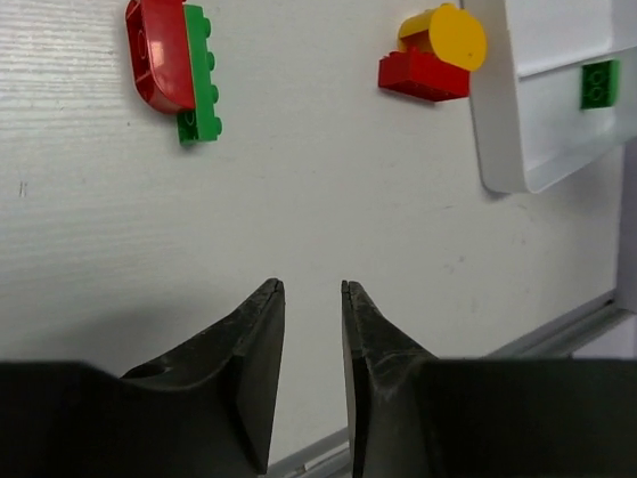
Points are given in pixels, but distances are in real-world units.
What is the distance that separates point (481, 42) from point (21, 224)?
1.058 feet

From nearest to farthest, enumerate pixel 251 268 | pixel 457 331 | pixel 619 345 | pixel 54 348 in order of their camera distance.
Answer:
1. pixel 54 348
2. pixel 251 268
3. pixel 457 331
4. pixel 619 345

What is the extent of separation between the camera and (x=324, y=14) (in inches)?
11.39

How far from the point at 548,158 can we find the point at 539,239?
86 millimetres

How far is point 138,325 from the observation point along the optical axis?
0.247 m

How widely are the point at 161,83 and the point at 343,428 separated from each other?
0.895ft

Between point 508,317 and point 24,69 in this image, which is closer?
point 24,69

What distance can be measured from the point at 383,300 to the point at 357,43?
0.621 feet

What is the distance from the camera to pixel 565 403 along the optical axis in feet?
0.104

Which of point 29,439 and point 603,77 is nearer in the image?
point 29,439

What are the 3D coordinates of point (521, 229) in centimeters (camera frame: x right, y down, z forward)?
(20.7, -0.9, 45.0)

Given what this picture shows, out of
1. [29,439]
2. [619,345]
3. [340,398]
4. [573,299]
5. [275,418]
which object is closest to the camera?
[29,439]

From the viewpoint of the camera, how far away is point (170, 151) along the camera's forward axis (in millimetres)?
245

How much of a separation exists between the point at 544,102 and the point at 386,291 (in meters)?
0.266

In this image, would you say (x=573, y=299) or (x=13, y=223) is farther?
(x=573, y=299)

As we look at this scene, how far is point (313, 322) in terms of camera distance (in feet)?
1.032

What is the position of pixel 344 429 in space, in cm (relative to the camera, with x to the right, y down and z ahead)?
(2.0, 14.7, 34.3)

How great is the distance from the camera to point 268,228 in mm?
285

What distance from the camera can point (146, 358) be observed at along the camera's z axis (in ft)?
0.824

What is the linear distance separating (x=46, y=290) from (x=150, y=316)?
53mm

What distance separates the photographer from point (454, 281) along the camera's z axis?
39.8 cm

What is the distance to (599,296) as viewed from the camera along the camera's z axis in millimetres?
586

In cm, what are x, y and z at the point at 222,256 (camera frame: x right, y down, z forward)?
(-5.7, 1.0, 27.0)
